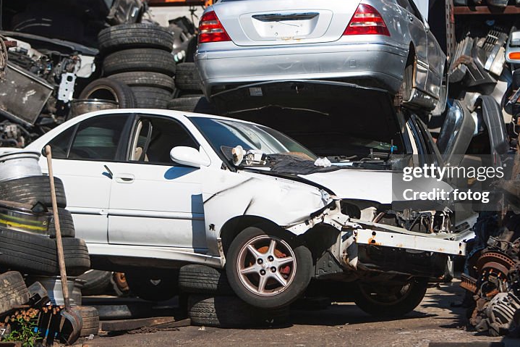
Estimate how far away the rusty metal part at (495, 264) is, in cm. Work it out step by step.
Endpoints: (475, 262), (514, 263)
True span ≈ 28.7 cm
Apparent span = √((514 − 475)² + (263 − 262)²) = 39 px
Focal length ≈ 1770 px
Depth = focal length × true span ÷ apparent span = 1770 × 28.7 ÷ 39 = 1302.5 cm
